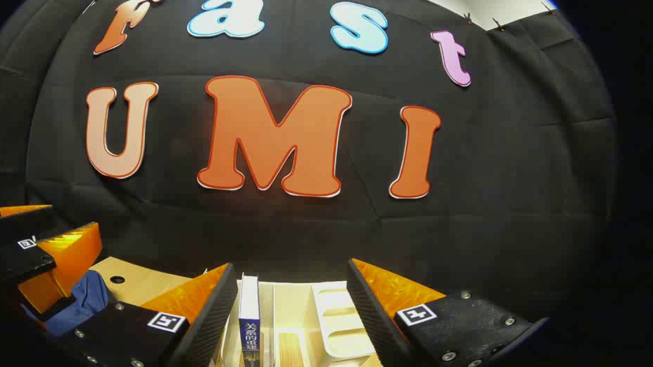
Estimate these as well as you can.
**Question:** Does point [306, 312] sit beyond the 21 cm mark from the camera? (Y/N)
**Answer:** Y

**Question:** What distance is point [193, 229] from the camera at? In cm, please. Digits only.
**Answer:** 49.6

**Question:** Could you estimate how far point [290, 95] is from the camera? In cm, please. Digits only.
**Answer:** 48.3

